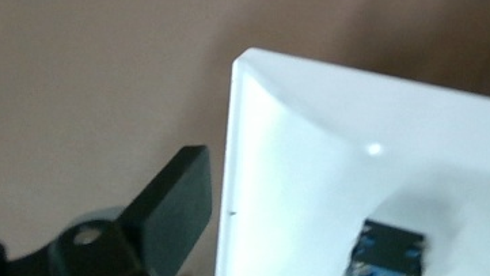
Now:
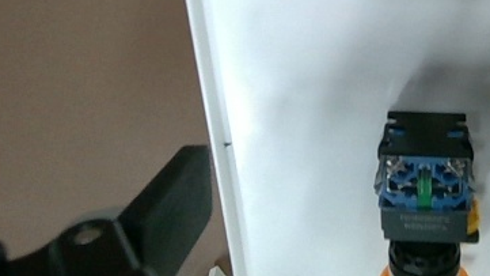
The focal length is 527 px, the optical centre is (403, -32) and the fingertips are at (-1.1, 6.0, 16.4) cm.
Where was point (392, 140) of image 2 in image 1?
[363, 248]
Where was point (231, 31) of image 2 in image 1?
[255, 135]
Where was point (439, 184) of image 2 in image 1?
out of view
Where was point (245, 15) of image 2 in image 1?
[271, 132]
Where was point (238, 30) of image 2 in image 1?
[261, 135]
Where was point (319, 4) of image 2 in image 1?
[328, 141]
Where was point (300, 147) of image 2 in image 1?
[289, 230]
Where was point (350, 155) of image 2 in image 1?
[326, 245]
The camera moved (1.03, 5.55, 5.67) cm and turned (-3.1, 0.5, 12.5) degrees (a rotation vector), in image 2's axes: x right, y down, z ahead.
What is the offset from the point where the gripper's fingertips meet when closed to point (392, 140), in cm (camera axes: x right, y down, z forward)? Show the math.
In image 1: (363, 248)
Lens distortion: small
Corrected for the turn = (363, 248) rotated by (3.1, -0.5, -12.5) degrees = (416, 215)
Disparity in y = 215 - 140 = 75 px
Pixels from centre = 215 - (-32) = 247 px
Depth = (focal length * move down - pixels from centre * move ahead) / disparity = (527 * 5.55 - 247 * 5.67) / 75 = (2924.85 - 1400.49) / 75 = 1524.36 / 75 = 20.3 cm
Right of the camera = (x - centre x) * depth / focal length = (392 - 403) * 20.3 / 527 = -0.4 cm
Down from the camera = (y - centre y) * depth / focal length = (140 - (-32)) * 20.3 / 527 = 6.6 cm
Offset = (right, down, depth) - fingertips = (-0.4, 6.6, 20.3) - (-1.1, 6.0, 16.4) = (0.7, 0.6, 3.9) cm
Would closing now pinch that exact spot? no
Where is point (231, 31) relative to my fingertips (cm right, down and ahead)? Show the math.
In image 1: (255, 135)
Lens distortion: small
Corrected for the turn = (255, 135) rotated by (3.1, -0.5, -12.5) degrees = (289, 133)
Disparity in y = 133 - 31 = 102 px
Pixels from centre = 133 - (-32) = 165 px
Depth = (focal length * move down - pixels from centre * move ahead) / disparity = (527 * 5.55 - 165 * 5.67) / 102 = (2924.85 - 935.55) / 102 = 1989.3 / 102 = 19.5 cm
Right of the camera = (x - centre x) * depth / focal length = (231 - 403) * 19.5 / 527 = -6.4 cm
Down from the camera = (y - centre y) * depth / focal length = (31 - (-32)) * 19.5 / 527 = 2.3 cm
Offset = (right, down, depth) - fingertips = (-6.4, 2.3, 19.5) - (-1.1, 6.0, 16.4) = (-5.3, -3.7, 3.1) cm
Would closing now pinch that exact spot? no
